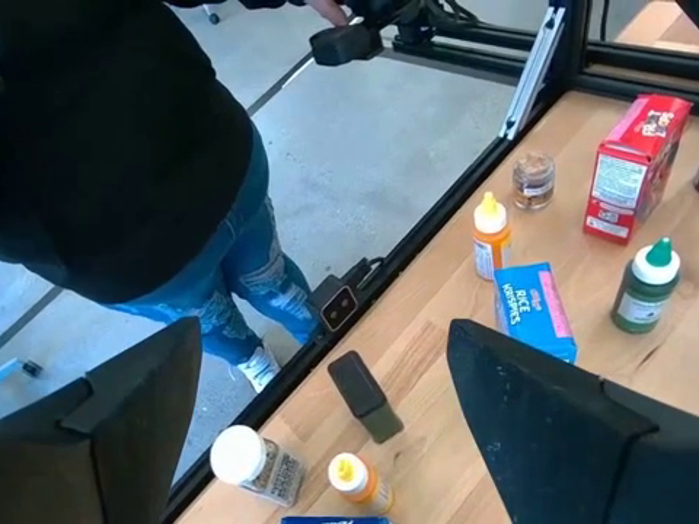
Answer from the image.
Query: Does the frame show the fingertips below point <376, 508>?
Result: No.
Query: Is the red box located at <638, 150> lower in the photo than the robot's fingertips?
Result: No.
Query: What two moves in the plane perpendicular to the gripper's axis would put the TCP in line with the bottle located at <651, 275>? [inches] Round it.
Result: Right by 11 inches / down by 3 inches.
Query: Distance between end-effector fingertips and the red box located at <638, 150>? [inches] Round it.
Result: 16 inches.
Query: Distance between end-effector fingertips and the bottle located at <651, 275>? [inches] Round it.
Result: 14 inches.
